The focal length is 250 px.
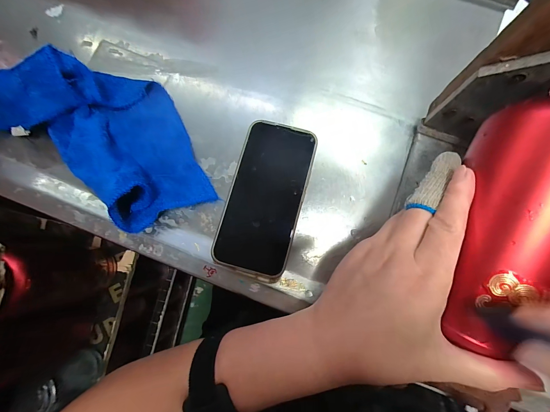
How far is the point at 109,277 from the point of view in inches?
15.98

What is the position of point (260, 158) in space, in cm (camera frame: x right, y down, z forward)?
(-1.5, -5.0, 27.0)

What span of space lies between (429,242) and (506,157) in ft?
0.255

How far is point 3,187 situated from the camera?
0.277 metres

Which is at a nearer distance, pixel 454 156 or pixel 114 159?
pixel 454 156

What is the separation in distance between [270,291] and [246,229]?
6.6 cm

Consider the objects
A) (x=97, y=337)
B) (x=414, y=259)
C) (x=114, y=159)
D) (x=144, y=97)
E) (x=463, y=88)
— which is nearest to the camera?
(x=414, y=259)

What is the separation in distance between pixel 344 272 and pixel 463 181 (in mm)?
100

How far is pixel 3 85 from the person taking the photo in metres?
0.247

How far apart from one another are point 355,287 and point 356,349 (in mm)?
38

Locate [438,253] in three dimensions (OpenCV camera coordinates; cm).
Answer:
(9.9, 2.9, 15.3)

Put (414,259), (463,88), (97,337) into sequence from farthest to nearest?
(97,337)
(463,88)
(414,259)

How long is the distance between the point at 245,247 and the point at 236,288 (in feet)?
0.133

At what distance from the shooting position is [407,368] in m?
0.153

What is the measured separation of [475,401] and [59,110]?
0.479 meters

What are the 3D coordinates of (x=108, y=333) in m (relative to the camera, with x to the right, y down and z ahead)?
(-0.267, 0.205, 0.408)

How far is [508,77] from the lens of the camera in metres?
0.186

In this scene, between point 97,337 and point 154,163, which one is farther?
point 97,337

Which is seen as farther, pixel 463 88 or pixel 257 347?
pixel 463 88

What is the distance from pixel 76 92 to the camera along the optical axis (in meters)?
0.275

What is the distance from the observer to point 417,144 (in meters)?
0.267

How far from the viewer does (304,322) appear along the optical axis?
0.185m

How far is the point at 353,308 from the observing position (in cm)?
16.6
